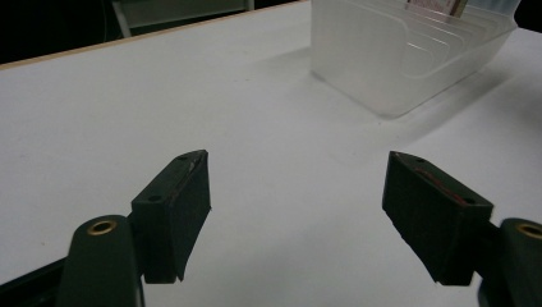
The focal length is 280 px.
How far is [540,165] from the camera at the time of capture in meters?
0.313

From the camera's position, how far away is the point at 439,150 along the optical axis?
325mm

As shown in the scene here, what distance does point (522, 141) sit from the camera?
0.341 metres

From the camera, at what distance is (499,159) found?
318 millimetres

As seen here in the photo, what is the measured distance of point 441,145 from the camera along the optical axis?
33.1 centimetres

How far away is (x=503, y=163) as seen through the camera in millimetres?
313

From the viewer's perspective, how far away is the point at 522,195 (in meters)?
0.281

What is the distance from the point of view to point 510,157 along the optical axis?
31.9cm
